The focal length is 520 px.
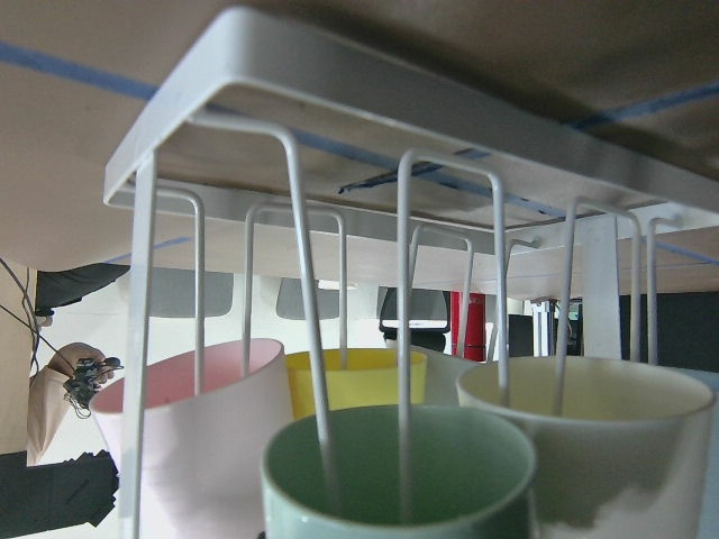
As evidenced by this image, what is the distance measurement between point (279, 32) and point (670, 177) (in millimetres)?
155

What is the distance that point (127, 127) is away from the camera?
0.522 feet

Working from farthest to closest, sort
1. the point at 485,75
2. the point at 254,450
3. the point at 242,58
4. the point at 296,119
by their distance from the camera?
1. the point at 254,450
2. the point at 296,119
3. the point at 485,75
4. the point at 242,58

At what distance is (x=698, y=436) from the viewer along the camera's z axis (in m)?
0.139

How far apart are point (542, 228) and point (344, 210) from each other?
12.1 cm

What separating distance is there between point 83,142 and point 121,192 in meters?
0.032

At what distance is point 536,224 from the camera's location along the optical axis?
11.84 inches

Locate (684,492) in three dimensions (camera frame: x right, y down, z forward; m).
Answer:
(0.087, 0.059, 0.140)

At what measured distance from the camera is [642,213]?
256 mm

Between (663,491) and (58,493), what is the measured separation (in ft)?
3.700

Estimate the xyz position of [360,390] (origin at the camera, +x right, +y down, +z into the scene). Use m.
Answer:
(0.000, 0.050, 0.222)

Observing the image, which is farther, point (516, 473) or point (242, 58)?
point (516, 473)

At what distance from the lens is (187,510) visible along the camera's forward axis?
0.601 feet

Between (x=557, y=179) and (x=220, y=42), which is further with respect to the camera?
(x=557, y=179)

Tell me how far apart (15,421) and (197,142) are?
1.019 m

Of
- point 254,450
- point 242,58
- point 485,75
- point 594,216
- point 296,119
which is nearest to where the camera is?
point 242,58

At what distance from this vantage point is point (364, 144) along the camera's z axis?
0.172 m

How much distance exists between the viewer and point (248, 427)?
187 mm

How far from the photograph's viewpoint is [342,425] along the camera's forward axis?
0.168 meters

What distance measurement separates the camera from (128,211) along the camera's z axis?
27.3cm

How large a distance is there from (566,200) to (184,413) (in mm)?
188

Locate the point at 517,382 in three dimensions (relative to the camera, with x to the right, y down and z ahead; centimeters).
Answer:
(6.0, 4.2, 20.1)
